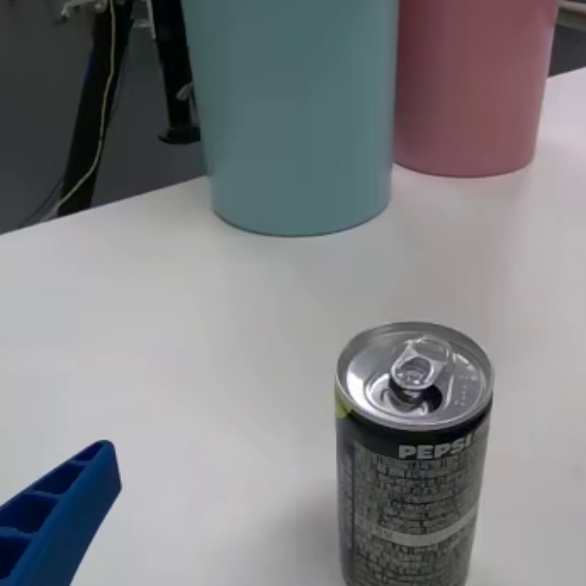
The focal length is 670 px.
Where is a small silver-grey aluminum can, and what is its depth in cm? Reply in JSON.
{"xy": [413, 467], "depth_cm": 20.7}
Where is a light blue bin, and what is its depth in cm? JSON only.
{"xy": [293, 55], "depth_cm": 42.7}
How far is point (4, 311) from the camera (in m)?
0.42
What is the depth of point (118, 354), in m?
0.39
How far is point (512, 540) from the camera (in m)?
0.28
